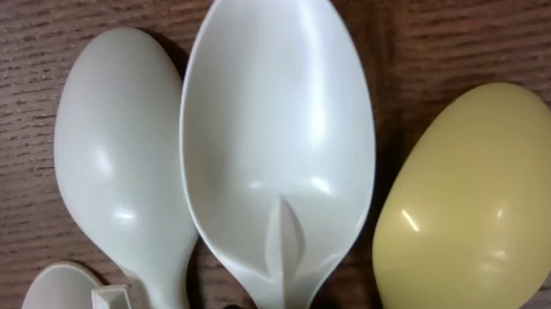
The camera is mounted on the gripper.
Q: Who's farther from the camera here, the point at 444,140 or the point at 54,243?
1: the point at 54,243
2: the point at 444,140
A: 1
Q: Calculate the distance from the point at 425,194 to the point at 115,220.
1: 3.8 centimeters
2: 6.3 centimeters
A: 2
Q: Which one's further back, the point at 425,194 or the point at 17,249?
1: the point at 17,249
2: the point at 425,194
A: 1
